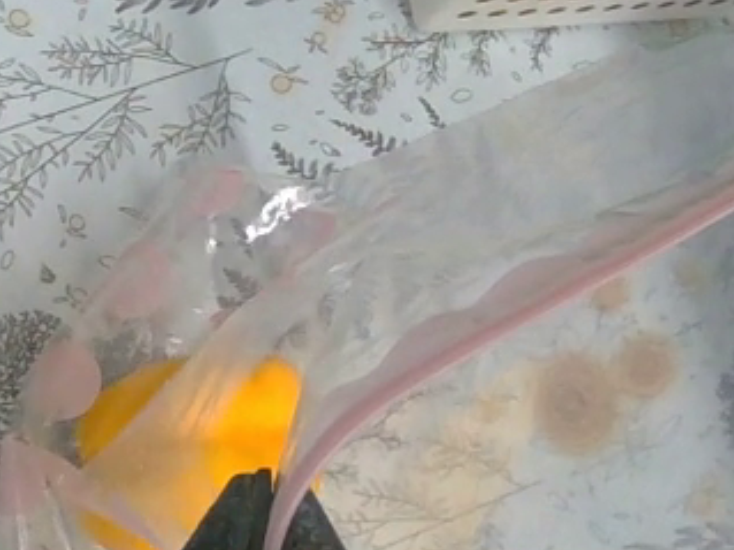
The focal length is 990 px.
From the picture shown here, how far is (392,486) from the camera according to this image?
40.5 cm

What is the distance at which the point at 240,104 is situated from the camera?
1.356 ft

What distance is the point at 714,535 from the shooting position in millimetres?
458

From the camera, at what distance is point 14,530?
335 millimetres

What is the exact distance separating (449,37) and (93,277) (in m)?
0.194

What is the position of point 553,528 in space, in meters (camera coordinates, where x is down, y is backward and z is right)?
(0.110, -0.429, 0.080)

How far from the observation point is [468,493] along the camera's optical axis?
0.417 metres

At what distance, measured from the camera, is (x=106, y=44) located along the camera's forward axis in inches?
15.64

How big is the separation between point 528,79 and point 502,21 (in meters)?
0.029

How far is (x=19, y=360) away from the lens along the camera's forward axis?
1.183 ft

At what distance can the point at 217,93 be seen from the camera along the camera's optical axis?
411mm

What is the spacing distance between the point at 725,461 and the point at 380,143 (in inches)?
8.58

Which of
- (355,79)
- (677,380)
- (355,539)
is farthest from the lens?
(677,380)

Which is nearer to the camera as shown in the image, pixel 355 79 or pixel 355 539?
pixel 355 539

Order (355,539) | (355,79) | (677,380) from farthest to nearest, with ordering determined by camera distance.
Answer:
(677,380) → (355,79) → (355,539)

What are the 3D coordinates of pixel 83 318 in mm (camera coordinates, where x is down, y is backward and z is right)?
(16, -366, -107)

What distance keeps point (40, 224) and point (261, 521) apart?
0.928 feet

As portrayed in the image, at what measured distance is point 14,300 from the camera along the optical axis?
364mm

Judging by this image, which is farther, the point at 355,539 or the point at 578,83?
the point at 578,83

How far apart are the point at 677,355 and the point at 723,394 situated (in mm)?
31

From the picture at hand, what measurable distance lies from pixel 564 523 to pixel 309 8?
9.75 inches

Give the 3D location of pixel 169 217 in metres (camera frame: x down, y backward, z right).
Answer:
(-0.022, -0.388, -0.078)
